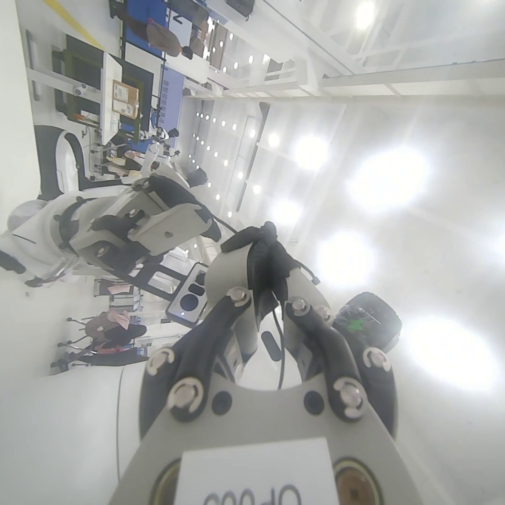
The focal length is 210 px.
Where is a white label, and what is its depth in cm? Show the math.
Position in the image: (254, 471)
Edge pixels: (179, 471), (333, 471)
Apparent span = 333 - 179 = 154 px
Actual span: about 3.5 cm
Depth = focal length * actual span / apparent span = 210 * 3.5 / 154 = 4.8 cm
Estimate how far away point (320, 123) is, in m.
3.429
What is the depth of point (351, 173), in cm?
289.6
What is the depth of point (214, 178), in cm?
660.6
